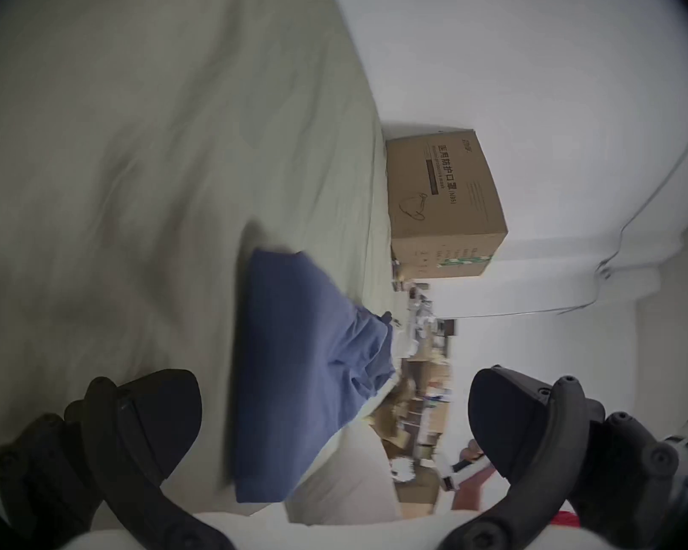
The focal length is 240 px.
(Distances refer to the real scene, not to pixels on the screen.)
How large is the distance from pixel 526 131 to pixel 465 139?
0.394m

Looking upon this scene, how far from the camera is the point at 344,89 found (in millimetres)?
391

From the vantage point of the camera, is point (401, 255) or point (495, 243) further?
point (401, 255)

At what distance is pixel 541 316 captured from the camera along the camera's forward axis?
9.012 feet

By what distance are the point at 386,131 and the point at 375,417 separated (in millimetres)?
1670

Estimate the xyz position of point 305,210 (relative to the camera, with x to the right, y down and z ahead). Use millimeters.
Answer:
(-38, -63, 228)

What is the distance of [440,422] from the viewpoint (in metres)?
2.386

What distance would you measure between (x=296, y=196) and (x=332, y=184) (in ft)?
0.344

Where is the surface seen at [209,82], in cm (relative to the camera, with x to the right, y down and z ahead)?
(-8.2, -11.7, 10.0)

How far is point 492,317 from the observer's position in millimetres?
2998

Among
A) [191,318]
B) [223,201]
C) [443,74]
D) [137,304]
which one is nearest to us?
[137,304]

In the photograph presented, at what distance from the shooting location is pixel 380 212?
0.698 meters

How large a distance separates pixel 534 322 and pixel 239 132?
155.53 inches

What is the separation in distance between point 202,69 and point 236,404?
21.2cm

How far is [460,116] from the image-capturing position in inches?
36.63

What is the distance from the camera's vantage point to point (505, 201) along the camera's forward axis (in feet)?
4.927

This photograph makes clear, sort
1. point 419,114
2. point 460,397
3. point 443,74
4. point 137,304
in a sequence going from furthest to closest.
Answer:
point 460,397, point 419,114, point 443,74, point 137,304

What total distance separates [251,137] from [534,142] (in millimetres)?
1550

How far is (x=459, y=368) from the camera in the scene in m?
2.958

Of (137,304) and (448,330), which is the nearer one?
(137,304)

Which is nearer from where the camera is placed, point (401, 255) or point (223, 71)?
point (223, 71)

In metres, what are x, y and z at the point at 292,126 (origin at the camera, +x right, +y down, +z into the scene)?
(-0.049, -0.141, 0.199)

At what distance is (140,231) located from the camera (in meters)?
0.077
